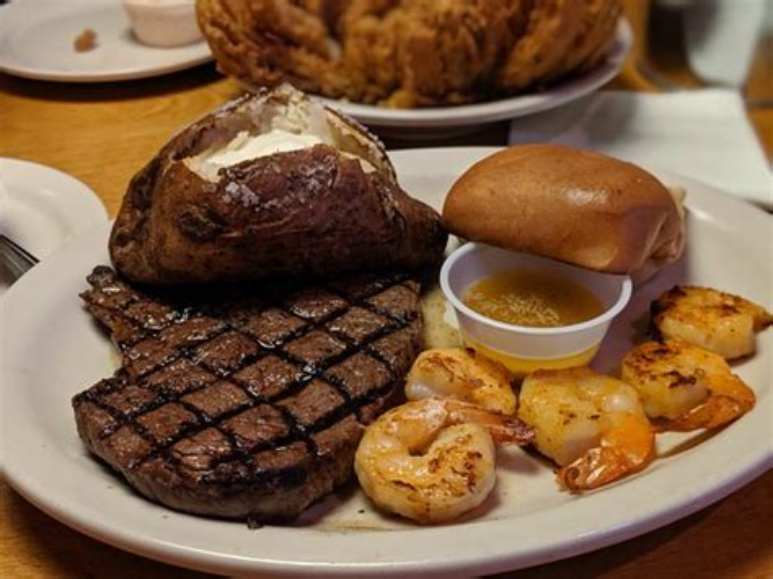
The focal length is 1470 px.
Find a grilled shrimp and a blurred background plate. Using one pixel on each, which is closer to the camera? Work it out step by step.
Grilled shrimp: at (432, 457), depth ≈ 49.2 cm
Blurred background plate: at (491, 108), depth ≈ 74.0 cm
Compare the depths: 49.2 < 74.0
Closer to the camera: grilled shrimp
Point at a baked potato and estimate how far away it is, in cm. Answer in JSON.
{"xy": [269, 199], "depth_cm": 55.4}
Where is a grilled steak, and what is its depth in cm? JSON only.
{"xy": [247, 388], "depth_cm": 52.2}
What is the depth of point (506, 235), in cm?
57.7
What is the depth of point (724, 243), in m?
0.617
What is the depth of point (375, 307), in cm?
56.5
